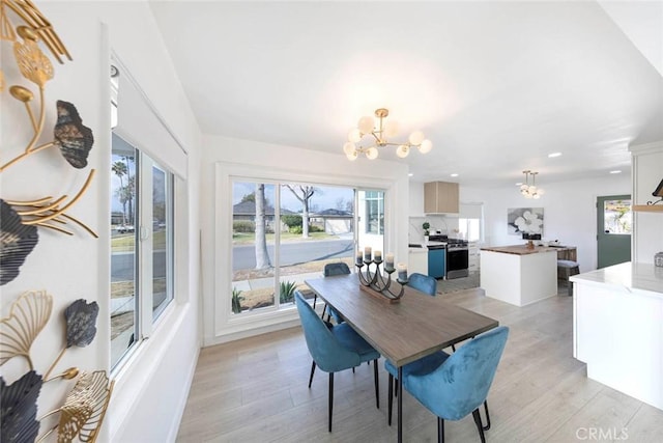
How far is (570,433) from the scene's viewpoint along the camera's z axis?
4.95ft

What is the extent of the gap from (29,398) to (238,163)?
2544mm

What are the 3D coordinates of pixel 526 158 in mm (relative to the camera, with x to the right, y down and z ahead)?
(3014, -975, 3535)

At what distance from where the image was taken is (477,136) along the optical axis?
8.66 ft

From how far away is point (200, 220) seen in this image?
258 cm

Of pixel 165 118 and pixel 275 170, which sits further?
pixel 275 170

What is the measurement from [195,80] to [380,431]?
2.74 metres

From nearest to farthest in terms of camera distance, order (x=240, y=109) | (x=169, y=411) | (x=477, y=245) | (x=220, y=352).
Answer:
(x=169, y=411) → (x=240, y=109) → (x=220, y=352) → (x=477, y=245)

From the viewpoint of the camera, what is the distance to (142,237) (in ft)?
4.48

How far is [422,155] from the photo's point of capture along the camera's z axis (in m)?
3.46

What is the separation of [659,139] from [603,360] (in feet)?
8.78

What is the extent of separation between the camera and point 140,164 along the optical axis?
137 cm

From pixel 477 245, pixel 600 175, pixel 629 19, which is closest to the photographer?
pixel 629 19

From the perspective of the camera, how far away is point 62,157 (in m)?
0.57

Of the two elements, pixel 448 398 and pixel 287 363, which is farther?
pixel 287 363

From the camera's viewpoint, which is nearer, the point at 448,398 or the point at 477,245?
the point at 448,398

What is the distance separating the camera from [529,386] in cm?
193

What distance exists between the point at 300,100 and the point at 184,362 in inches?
90.7

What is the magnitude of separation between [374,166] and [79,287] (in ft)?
11.3

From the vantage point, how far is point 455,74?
1.52m

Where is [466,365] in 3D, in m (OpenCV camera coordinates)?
(0.66, 0.70, 1.12)

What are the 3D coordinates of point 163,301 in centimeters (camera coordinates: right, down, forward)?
(-130, 61, 177)

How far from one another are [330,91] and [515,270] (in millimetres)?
4023
